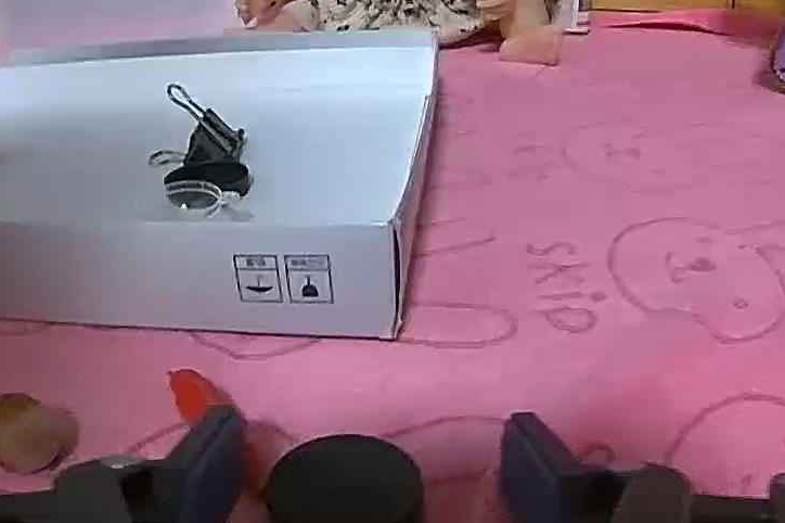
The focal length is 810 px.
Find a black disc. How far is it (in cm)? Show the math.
Location: (346, 497)
Opposite edges: (267, 506), (423, 506)
Size in the image = 423 - 267 = 156 px
True size ~ 3.2 cm
Depth = focal length * true size / size in the image = 810 * 3.2 / 156 = 16.6 cm
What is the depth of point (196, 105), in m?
0.41
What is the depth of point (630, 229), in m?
0.28
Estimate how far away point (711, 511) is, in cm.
8.3
